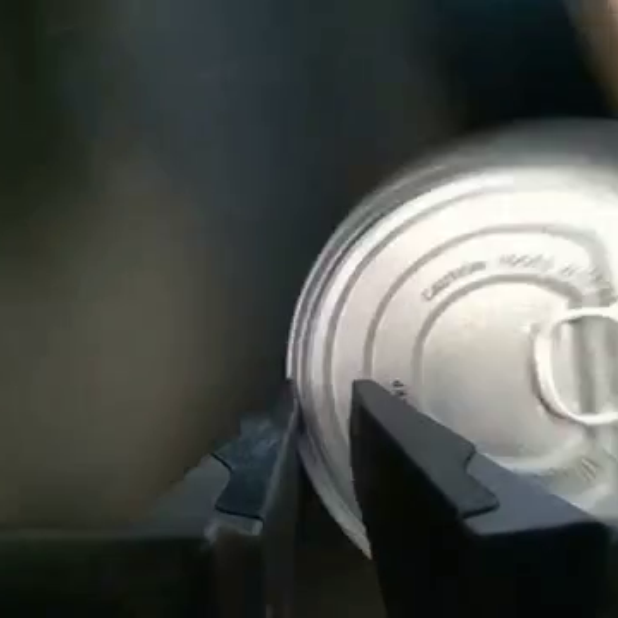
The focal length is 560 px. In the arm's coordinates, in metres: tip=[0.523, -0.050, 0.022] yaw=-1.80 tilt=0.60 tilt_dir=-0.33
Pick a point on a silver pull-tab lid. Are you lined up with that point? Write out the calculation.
Silver pull-tab lid: at (524, 335)
Going straight down, the gripper lands at: (324, 406)
Offset right in the image ≈ 0.040 m
Offset up in the image ≈ 0.013 m
Image right, in the arm's axes = (cos(yaw), sin(yaw)) = (cos(-1.80), sin(-1.80)) = (-0.227, -0.974)
Image up, in the arm's axes = (-sin(yaw), cos(yaw)) = (0.974, -0.227)
Move = offset right × image right + offset up × image up = 0.040 × (-0.227, -0.974) + 0.013 × (0.974, -0.227) = (0.004, -0.042) m
Goal = tip + move = (0.523, -0.050) + (0.004, -0.042) = (0.527, -0.092) m
Distance to move = √(0.004² + (-0.042)²) = 0.042 m
Lined up (within 0.02 m)? 0.042 ≥ 0.02, so no
